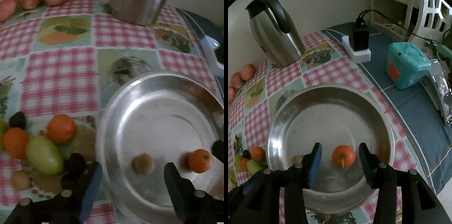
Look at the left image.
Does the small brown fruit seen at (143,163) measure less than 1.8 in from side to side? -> yes
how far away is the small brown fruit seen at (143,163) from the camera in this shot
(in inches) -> roughly 7.2 in
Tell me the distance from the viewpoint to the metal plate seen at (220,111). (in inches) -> roughly 8.9 in
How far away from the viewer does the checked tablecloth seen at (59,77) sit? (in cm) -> roughly 19.8 cm
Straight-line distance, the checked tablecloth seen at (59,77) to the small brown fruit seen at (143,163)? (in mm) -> roughly 176 mm
